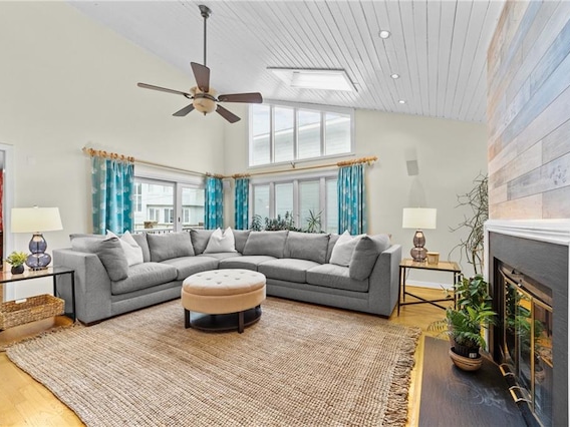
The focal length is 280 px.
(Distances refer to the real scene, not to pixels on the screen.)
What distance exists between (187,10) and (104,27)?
1877mm

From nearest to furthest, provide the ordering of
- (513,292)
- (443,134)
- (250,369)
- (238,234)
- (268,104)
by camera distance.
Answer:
(513,292), (250,369), (443,134), (238,234), (268,104)

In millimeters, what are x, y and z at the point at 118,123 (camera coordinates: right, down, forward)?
(-2609, -1411, 4348)

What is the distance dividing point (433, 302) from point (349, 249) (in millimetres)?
1166

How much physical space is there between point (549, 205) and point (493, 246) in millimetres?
833

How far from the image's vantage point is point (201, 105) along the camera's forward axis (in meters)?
2.94

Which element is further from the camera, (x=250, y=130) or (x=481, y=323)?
(x=250, y=130)

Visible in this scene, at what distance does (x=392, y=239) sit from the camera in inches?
179

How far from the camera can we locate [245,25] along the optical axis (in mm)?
3017

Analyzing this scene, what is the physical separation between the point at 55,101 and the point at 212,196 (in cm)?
298

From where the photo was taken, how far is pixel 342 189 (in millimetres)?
4848

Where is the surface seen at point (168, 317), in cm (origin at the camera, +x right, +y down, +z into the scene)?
(-124, 110, 293)

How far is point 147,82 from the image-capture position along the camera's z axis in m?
4.75

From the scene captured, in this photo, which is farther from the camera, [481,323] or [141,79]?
[141,79]

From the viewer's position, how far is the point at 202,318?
111 inches

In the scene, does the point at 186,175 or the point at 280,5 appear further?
the point at 186,175

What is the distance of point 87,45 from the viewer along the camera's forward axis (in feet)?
13.1

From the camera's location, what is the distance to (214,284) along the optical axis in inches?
104

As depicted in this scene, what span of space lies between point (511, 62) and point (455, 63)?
1.01 meters

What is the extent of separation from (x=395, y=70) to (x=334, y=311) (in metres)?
2.63

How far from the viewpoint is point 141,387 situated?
5.80 ft

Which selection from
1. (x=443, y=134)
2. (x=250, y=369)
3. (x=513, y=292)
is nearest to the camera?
(x=513, y=292)

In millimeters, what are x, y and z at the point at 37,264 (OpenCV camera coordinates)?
(-2596, 531, 2909)
